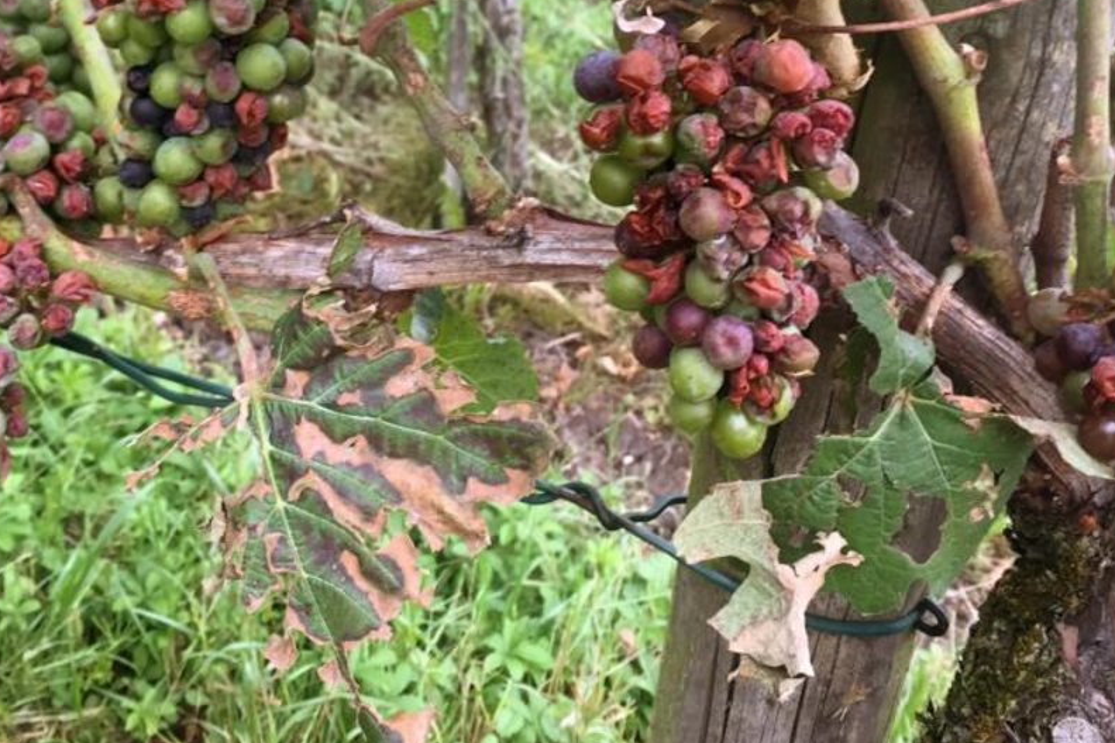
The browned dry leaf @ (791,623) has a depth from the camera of 61.5 cm.
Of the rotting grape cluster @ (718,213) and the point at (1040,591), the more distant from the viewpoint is the point at (1040,591).
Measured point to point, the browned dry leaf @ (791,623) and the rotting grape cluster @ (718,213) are 13.3 cm apart.
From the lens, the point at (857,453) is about 63.9 cm away.
